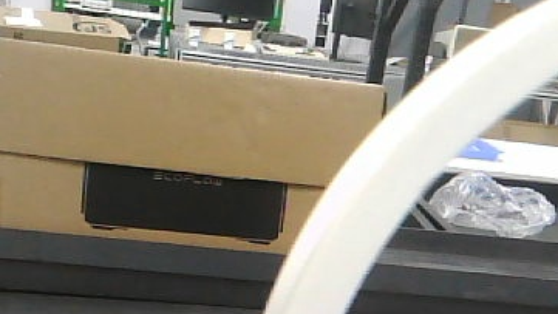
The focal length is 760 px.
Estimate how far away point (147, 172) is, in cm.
92.0
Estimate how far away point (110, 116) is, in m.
0.893
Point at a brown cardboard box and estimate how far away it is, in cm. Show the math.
Pixel: (164, 138)
Edge pixels: (171, 240), (190, 62)
Span in the image = sqrt((190 - 171)^2 + (240 - 62)^2) = 179 px
True span ≈ 22.2 cm
Distance = focal length * true span / span in the image = 760 * 22.2 / 179 = 94.3 cm
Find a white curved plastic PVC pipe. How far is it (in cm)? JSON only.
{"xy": [371, 184], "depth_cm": 9.3}
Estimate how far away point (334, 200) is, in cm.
9.4
